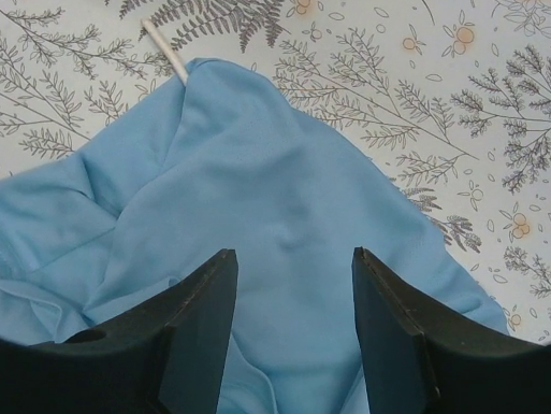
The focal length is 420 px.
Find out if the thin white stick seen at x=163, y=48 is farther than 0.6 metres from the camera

no

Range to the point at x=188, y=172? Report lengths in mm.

258 millimetres

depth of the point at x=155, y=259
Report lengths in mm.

256 millimetres

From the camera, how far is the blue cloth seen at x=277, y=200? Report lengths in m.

0.265 metres

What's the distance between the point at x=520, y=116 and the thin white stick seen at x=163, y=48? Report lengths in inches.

9.8 inches

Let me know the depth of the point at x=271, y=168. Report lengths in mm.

260 millimetres

